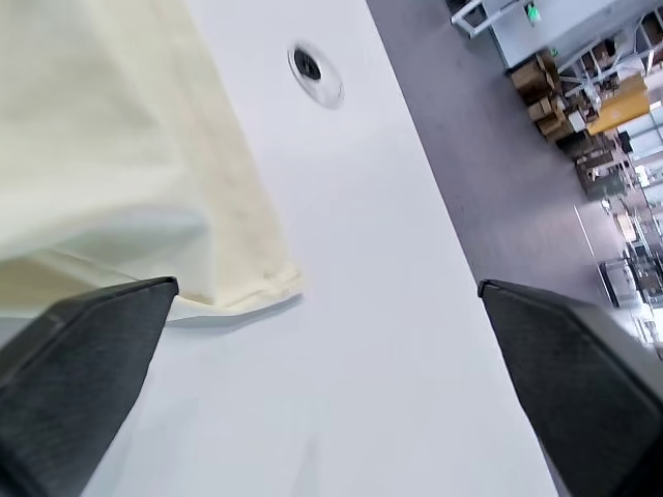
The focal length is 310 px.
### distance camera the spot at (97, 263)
0.116 m

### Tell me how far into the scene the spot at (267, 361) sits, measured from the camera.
0.161 m

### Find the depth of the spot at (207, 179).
0.162 m

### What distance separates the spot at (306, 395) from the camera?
0.171 m

